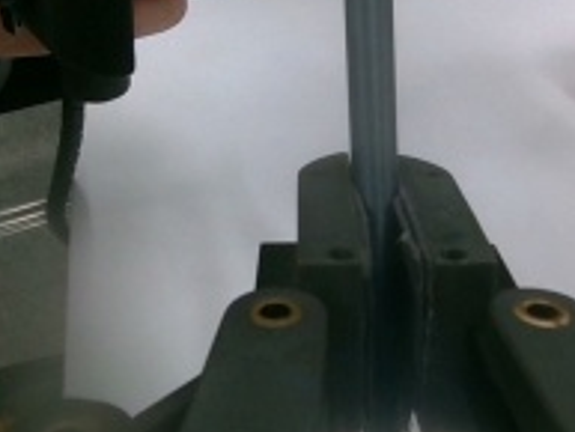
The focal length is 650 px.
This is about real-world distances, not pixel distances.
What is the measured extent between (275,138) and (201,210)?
0.07m

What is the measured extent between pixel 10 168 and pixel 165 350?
1556mm

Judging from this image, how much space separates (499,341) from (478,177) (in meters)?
0.26

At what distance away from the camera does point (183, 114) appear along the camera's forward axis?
40.1 centimetres

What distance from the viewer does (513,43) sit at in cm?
40.8

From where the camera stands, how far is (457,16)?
44.4 centimetres

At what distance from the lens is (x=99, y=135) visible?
0.40 metres

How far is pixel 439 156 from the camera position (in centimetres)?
33.3

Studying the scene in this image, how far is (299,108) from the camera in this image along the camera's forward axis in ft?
1.26

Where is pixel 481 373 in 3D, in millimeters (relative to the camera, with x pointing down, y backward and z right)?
(18, -75, 22)

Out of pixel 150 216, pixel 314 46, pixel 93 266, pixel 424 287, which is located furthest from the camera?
pixel 314 46

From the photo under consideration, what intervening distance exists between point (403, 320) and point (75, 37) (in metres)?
0.06

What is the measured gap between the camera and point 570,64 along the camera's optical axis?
37.9cm

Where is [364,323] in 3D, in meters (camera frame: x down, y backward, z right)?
(0.013, -0.079, 0.009)

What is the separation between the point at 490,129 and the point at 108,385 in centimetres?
22.7

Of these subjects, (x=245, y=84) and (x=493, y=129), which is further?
(x=245, y=84)

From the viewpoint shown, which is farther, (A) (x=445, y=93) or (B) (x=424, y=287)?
(A) (x=445, y=93)

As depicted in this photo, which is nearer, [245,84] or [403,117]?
[403,117]

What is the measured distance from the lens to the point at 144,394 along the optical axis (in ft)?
0.84

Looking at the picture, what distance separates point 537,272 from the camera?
0.27 meters

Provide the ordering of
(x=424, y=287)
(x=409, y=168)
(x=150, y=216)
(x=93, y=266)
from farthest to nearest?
(x=150, y=216) > (x=93, y=266) > (x=409, y=168) > (x=424, y=287)

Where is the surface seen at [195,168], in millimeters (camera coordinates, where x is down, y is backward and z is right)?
(-27, -357, -50)

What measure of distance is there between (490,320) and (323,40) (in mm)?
401
